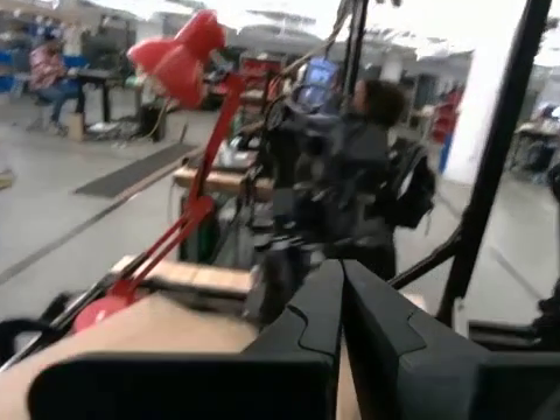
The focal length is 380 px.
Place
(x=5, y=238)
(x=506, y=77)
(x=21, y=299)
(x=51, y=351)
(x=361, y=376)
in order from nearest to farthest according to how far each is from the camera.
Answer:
(x=361, y=376) < (x=51, y=351) < (x=506, y=77) < (x=21, y=299) < (x=5, y=238)

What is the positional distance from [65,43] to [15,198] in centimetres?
246.8

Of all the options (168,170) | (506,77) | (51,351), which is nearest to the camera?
(51,351)

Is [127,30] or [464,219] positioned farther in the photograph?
[127,30]

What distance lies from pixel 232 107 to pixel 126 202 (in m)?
3.45

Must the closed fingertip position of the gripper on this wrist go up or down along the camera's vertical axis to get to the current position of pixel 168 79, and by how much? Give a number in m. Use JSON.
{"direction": "up", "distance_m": 0.212}

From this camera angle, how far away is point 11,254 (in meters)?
2.70

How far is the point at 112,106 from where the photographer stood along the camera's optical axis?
574.6 cm

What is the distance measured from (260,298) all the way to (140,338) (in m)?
0.36

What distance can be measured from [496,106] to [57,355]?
2.414 feet

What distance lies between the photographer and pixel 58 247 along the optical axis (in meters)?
2.84

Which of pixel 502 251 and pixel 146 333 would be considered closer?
pixel 146 333

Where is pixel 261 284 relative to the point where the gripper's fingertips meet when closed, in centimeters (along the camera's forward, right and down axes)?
(77.0, -6.0, 15.1)

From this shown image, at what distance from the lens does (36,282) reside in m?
2.42

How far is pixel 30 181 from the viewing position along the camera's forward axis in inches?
160.98

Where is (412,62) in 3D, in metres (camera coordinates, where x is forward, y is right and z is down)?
(4.602, 1.659, -1.848)

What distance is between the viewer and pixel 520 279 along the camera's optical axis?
285.8 cm

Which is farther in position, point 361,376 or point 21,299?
point 21,299

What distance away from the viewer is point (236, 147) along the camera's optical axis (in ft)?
6.43

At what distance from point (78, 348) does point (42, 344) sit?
0.809 feet

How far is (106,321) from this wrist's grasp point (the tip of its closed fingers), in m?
0.51

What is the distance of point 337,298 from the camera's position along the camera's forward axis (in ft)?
0.25

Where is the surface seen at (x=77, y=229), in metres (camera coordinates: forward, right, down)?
(3.150, -1.607, 0.154)

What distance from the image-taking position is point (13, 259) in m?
2.64

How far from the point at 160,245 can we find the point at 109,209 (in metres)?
3.17

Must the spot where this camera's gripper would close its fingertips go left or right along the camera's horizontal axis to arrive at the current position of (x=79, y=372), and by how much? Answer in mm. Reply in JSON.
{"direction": "left", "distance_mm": 38}

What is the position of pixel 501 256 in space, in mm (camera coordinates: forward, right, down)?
(3228, 1993, 415)
